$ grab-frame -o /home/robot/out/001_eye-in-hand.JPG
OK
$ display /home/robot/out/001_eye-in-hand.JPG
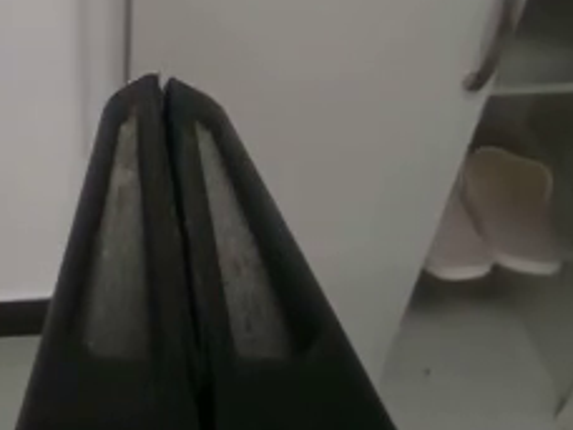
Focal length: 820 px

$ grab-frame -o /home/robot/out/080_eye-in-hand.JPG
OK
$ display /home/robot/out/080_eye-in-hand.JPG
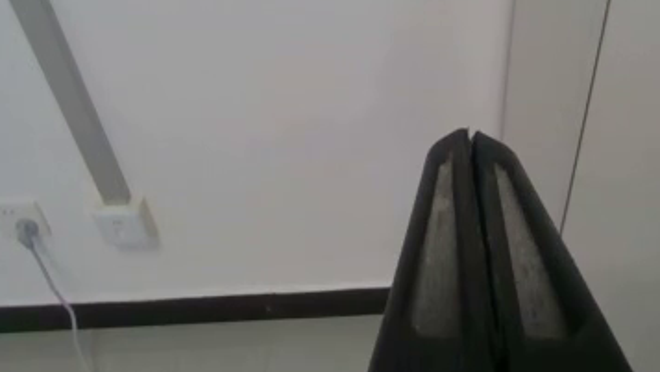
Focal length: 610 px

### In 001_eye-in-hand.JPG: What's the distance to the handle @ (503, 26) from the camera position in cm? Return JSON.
{"value_cm": 59.7}

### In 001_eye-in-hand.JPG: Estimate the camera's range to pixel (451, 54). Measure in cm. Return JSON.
{"value_cm": 61.1}

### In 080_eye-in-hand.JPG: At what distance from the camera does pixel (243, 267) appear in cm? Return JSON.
{"value_cm": 118.8}

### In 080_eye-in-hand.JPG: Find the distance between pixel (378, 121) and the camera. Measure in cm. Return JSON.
{"value_cm": 95.0}

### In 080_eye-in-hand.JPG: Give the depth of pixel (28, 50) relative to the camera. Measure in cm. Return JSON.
{"value_cm": 90.9}

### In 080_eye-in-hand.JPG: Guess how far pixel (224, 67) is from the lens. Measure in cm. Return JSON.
{"value_cm": 90.6}

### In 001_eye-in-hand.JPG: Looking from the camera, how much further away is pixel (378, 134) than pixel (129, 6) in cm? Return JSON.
{"value_cm": 15.5}

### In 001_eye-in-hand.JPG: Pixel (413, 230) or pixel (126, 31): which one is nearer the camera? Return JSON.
{"value": "pixel (126, 31)"}

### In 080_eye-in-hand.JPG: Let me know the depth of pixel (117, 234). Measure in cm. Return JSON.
{"value_cm": 110.3}

